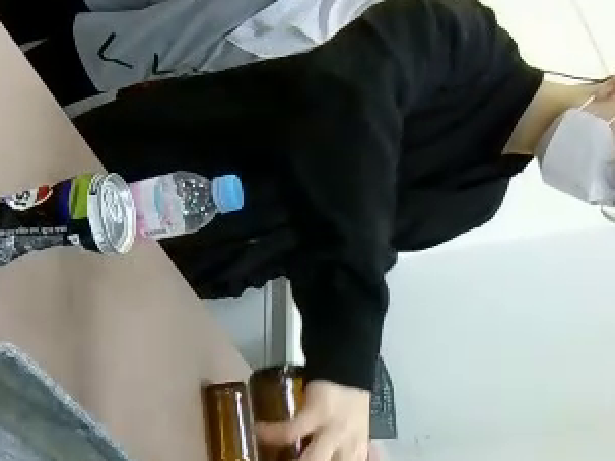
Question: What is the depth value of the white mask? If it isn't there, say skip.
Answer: about 0.9 m

